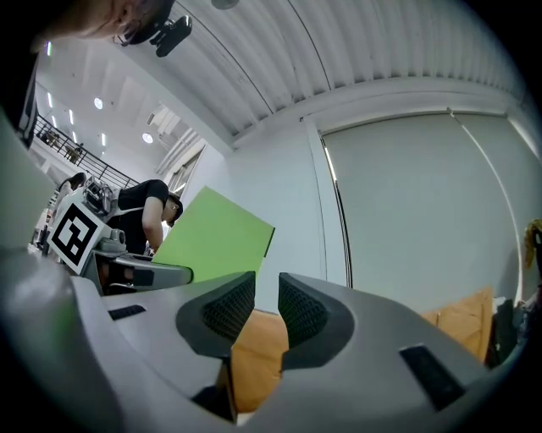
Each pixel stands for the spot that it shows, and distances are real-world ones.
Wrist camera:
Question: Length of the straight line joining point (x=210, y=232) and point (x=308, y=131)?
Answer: roughly 1.22 meters

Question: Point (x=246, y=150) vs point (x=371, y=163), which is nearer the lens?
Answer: point (x=371, y=163)

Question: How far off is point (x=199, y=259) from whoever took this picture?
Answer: roughly 0.17 meters

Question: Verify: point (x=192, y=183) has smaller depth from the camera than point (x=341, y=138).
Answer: no

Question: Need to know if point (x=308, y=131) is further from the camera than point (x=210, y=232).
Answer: yes

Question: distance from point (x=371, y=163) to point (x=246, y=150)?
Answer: roughly 1.31 meters

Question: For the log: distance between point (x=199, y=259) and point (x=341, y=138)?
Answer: roughly 1.39 meters

